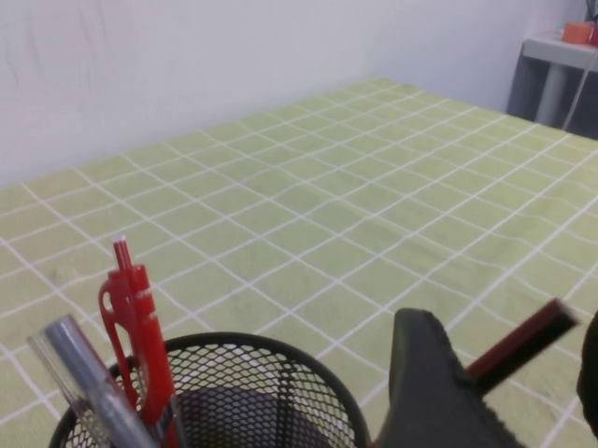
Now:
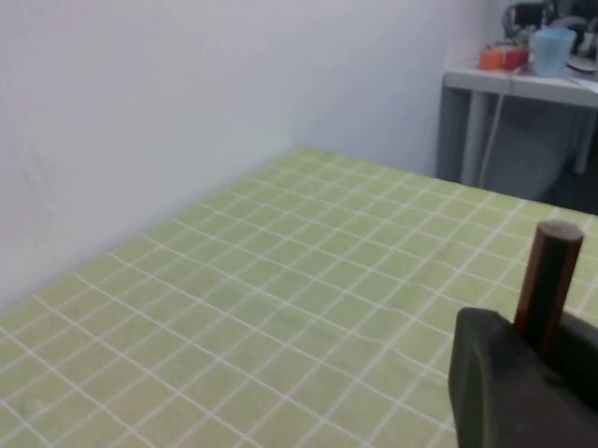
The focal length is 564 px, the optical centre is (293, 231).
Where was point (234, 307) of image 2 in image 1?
[312, 211]
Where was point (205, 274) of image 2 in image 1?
[274, 176]
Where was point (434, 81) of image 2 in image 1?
[514, 47]
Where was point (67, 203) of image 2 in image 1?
[125, 69]
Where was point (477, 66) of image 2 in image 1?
[561, 39]
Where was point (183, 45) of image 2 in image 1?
out of view
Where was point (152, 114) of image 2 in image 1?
out of view
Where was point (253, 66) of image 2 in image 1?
out of view
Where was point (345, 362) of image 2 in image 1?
[454, 282]
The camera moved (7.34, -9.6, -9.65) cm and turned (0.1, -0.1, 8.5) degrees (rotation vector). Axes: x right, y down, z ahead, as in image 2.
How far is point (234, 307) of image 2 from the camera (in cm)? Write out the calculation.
In image 1: (312, 211)
Lens distortion: small
Without the rotation = (312, 211) rotated by (-0.1, 0.1, -8.5) degrees = (310, 209)
Shift in y = 209 - 307 = -98 px
Pixels from centre = 209 - 231 = -22 px
Depth = (focal length * move down - pixels from centre * move ahead) / shift = (564 * (-9.6) - (-22) * (-9.65)) / (-98) = (-5414.4 - 212.3) / (-98) = -5626.7 / (-98) = 57.4 cm
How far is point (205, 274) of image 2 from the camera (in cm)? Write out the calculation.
In image 1: (274, 176)
Lens distortion: small
Without the rotation = (274, 176) rotated by (-0.1, 0.1, -8.5) degrees = (267, 180)
Shift in y = 180 - 274 = -94 px
Pixels from centre = 180 - 231 = -51 px
Depth = (focal length * move down - pixels from centre * move ahead) / shift = (564 * (-9.6) - (-51) * (-9.65)) / (-94) = (-5414.4 - 492.15) / (-94) = -5906.55 / (-94) = 62.8 cm
